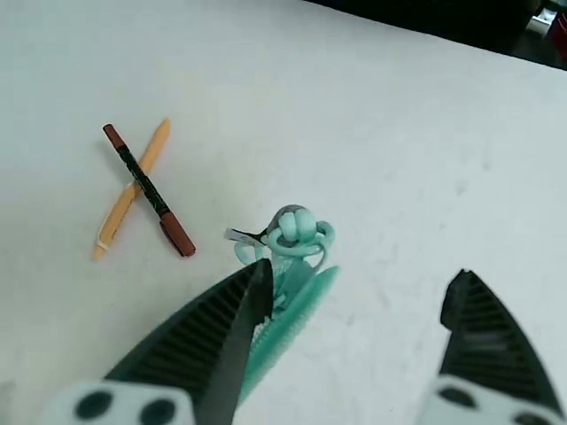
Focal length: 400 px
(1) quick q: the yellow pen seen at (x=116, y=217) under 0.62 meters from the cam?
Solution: Yes
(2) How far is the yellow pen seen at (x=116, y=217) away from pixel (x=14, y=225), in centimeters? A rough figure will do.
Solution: About 9 centimeters
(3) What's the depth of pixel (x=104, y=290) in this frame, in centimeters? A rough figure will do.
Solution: About 33 centimeters
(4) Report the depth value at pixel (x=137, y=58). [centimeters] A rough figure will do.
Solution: About 39 centimeters
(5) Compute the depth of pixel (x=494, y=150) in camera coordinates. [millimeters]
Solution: About 360 millimeters
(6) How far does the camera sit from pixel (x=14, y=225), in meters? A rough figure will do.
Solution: About 0.34 meters
